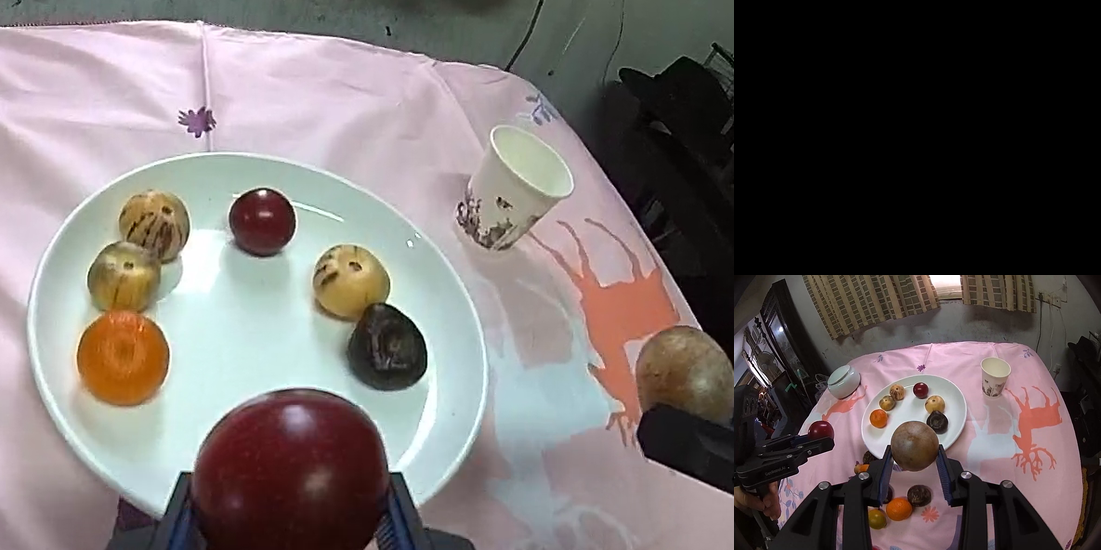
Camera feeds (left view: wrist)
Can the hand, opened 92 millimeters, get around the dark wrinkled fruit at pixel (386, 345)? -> Yes.
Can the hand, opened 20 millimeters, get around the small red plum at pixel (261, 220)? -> No.
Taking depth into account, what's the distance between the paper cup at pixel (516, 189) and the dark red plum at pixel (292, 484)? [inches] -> 13.3 inches.
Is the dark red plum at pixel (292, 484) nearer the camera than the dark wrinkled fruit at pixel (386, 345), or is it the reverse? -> The dark red plum.
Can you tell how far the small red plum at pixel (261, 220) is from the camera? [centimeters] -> 34.2 centimeters.
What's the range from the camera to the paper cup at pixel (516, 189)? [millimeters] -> 364 millimeters.
